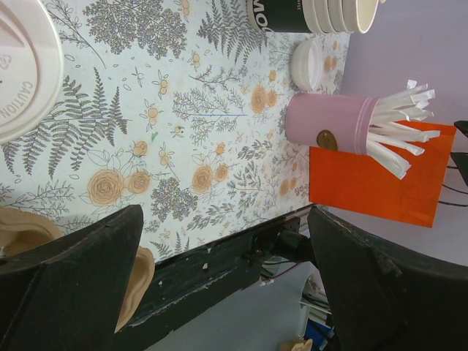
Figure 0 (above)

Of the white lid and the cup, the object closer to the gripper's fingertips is the white lid.
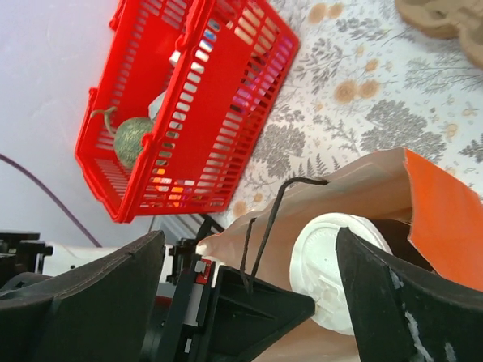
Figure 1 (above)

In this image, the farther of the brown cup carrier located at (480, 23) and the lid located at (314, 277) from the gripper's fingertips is the brown cup carrier.
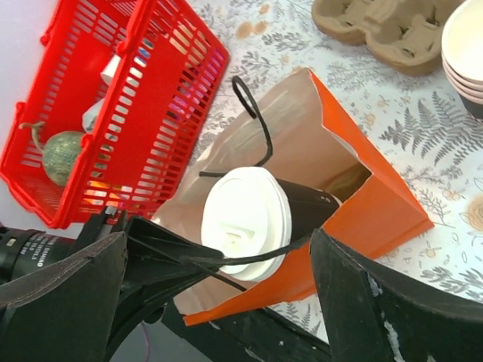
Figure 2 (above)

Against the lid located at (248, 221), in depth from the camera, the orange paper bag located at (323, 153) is farther.
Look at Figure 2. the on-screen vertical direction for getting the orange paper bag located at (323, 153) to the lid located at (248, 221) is down
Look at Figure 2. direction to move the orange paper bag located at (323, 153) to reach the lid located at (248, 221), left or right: left
